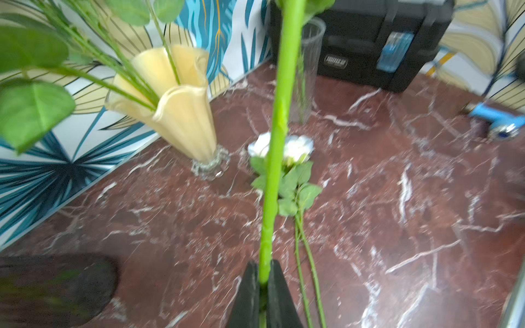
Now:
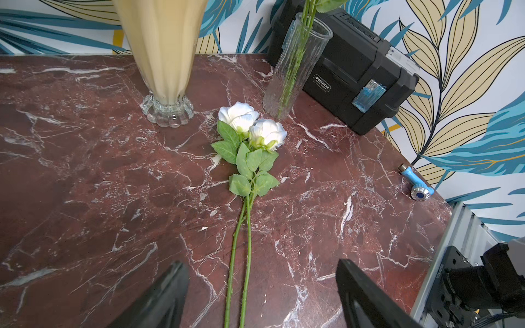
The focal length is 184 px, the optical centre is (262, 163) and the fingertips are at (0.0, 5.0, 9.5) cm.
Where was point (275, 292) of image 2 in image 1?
[346, 294]
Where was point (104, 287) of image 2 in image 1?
[218, 317]
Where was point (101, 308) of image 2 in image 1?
out of view
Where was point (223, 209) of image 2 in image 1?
[279, 232]
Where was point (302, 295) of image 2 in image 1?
[374, 291]
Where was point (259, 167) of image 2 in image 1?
[298, 182]
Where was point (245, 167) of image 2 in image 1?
[286, 190]
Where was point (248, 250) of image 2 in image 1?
[311, 263]
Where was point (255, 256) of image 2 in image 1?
[320, 266]
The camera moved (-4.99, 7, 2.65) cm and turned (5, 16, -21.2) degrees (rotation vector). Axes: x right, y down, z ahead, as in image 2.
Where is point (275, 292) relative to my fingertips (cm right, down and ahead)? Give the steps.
Match in image 1: (346, 294)
Lens distortion: small, but non-square pixels can throw off triangulation
Depth ≈ 27.1 cm
Right of the camera ≈ 1.9 cm
Down from the camera ≈ 17.9 cm
From the fingertips = (right, down, depth) - fingertips = (1.9, 17.9, 27.1) - (0.0, 5.0, 9.5) = (1.9, 12.9, 17.6) cm
If I closed now, would that point be between the fingertips? no
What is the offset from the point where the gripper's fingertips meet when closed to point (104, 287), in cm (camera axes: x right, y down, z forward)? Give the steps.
Match in image 1: (218, 317)
Lens distortion: small, but non-square pixels can throw off triangulation
Depth ≈ 21.3 cm
Right of the camera ≈ -18.4 cm
Down from the camera ≈ 13.6 cm
From the fingertips = (right, down, depth) - fingertips = (-18.4, 13.6, 21.3) - (0.0, 5.0, 9.5) = (-18.4, 8.6, 11.8) cm
If I closed now, would that point be between the fingertips? no
